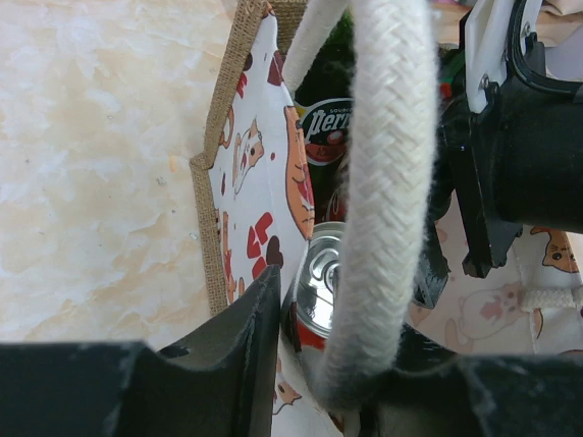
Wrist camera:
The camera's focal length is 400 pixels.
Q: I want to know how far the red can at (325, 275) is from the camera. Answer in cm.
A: 18.9 cm
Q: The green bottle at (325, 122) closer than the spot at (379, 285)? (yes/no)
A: no
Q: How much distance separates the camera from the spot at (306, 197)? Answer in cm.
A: 14.7 cm
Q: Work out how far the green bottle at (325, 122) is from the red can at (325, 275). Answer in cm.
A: 7.6 cm
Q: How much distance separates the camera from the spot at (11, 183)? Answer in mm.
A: 253 mm
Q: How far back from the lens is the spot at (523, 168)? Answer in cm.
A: 14.5 cm
